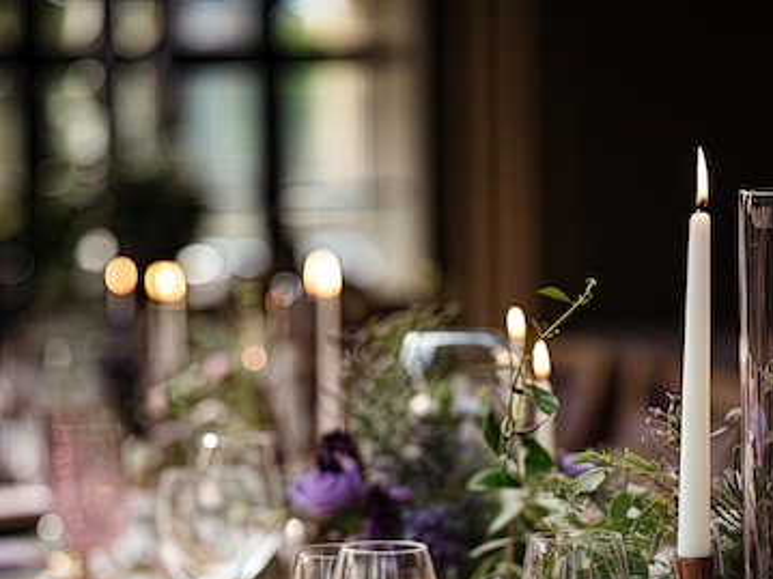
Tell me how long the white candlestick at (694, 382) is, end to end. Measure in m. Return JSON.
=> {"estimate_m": 0.21}
